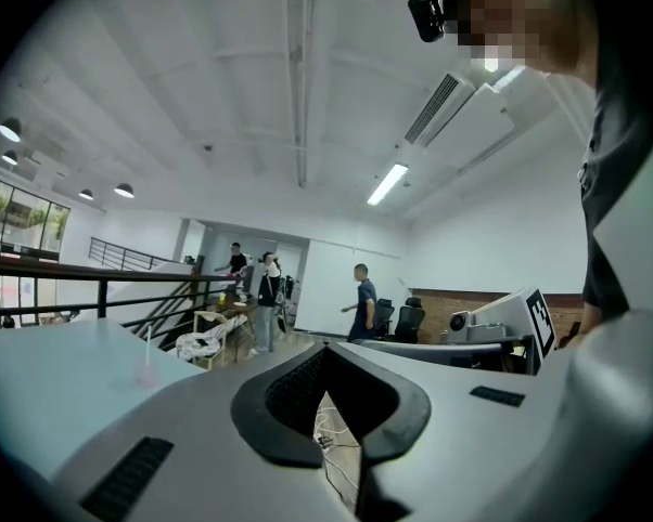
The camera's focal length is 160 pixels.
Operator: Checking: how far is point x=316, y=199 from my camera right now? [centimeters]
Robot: 381.9 cm
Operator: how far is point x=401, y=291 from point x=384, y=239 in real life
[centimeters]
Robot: 137.8 cm
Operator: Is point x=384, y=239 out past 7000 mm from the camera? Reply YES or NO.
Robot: NO
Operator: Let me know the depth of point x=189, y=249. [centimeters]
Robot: 441.2 cm
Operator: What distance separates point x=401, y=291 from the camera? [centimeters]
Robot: 387.3 cm
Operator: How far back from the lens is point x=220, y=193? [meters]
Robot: 3.577 m
